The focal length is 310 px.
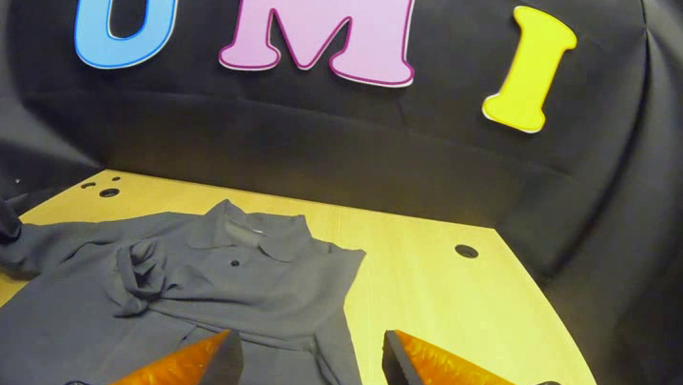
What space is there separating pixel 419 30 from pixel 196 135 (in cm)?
51.0

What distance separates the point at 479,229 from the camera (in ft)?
2.31

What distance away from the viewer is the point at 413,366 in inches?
4.07

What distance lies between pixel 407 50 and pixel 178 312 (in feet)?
1.89

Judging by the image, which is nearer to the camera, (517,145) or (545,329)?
(545,329)

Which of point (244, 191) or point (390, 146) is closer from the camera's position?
point (390, 146)

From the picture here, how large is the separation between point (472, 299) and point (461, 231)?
0.27 metres

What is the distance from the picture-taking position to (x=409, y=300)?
0.41 m

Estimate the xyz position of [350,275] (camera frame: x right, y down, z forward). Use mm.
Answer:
(14, 135, 422)

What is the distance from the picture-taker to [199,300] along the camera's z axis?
1.083 feet

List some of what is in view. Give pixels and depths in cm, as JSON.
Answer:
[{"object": "table", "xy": [446, 285], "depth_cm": 46.5}, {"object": "shirt", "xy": [265, 285], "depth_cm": 38.2}]

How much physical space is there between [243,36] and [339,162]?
346 millimetres

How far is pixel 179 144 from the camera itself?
61.3cm

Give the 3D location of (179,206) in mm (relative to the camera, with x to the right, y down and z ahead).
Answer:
(-337, 30, 573)

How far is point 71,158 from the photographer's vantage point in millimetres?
576

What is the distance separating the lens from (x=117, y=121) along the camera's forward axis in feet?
1.85

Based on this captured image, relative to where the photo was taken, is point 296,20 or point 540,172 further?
point 540,172

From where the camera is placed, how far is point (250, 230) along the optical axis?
0.53 m
